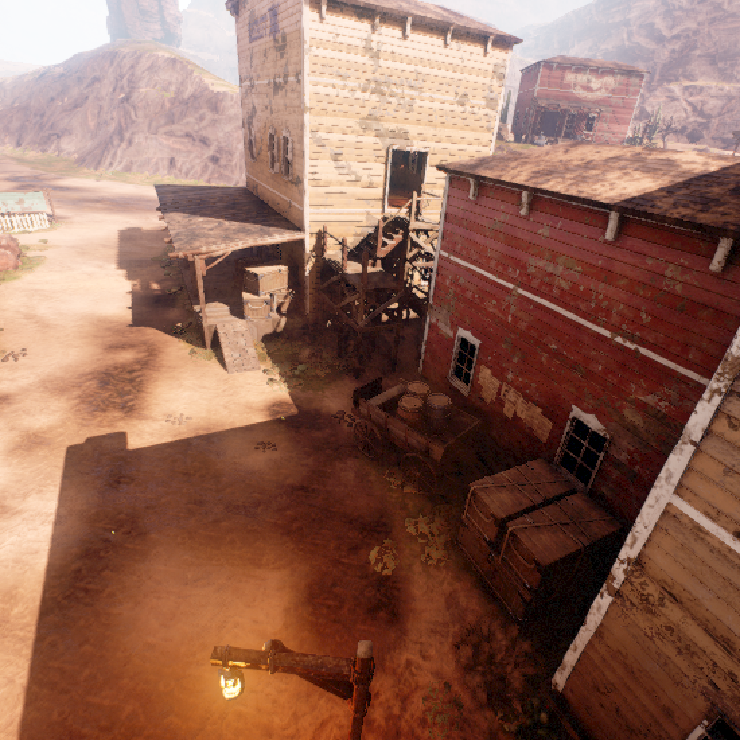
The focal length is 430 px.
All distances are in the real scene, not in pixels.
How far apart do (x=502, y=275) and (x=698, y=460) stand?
669 cm

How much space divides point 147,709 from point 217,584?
6.76 ft

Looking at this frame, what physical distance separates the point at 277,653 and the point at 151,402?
34.8ft

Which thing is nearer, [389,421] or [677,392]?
[677,392]

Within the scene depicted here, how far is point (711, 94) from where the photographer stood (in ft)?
160

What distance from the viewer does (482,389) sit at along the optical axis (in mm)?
11117

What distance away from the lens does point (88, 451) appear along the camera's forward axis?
1142 cm

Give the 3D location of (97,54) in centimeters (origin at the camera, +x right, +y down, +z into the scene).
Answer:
(-3970, -4629, 6448)

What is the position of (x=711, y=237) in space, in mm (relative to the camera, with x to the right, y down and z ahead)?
(4859, -1889, 5862)

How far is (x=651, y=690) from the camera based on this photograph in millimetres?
4676

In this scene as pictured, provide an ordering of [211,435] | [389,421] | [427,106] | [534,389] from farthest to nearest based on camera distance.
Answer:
[427,106] → [211,435] → [389,421] → [534,389]

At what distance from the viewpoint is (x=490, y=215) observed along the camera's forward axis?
32.2 feet

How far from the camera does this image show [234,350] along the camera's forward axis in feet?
51.5

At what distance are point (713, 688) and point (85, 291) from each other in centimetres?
2421

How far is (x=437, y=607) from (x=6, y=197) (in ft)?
113

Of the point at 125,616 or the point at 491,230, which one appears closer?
the point at 125,616

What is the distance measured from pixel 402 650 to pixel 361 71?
16.2m

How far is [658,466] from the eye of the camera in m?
7.15

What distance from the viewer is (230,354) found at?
15.5 metres

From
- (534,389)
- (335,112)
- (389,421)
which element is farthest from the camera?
(335,112)

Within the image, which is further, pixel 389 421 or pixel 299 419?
pixel 299 419

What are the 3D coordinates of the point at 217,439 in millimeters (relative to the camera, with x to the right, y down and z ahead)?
(-4174, 1896, 12124)

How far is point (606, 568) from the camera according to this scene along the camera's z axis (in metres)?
8.62
